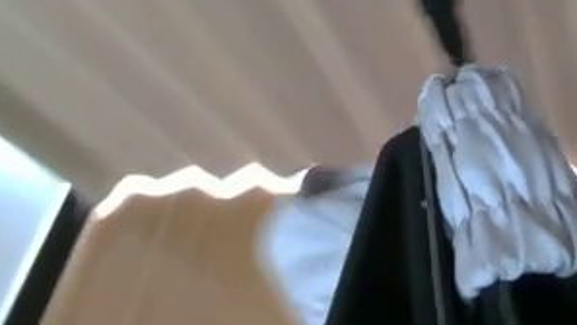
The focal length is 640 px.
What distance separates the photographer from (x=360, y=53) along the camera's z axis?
1045mm

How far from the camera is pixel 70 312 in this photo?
168.1 centimetres

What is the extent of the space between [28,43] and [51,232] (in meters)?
0.610

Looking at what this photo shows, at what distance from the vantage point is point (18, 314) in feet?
5.428

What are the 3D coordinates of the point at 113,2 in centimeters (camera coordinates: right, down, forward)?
(-28.0, -26.3, 112.3)

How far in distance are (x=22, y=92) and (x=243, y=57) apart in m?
0.613

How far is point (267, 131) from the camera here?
4.408 ft

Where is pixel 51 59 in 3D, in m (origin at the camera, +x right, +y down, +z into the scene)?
(-0.453, -0.202, 1.351)

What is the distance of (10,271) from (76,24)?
2.449ft

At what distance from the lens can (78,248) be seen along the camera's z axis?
178.9 cm

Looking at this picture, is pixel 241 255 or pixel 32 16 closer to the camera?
pixel 32 16

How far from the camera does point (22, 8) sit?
48.45 inches

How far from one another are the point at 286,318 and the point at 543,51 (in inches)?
30.12

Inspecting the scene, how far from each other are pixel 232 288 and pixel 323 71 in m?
0.592

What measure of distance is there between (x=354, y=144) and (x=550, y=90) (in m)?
0.431

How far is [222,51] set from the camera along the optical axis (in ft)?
3.768

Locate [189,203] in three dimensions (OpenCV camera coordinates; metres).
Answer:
(-0.240, 0.101, 1.681)

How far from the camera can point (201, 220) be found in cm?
162.9

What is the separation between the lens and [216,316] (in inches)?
57.25
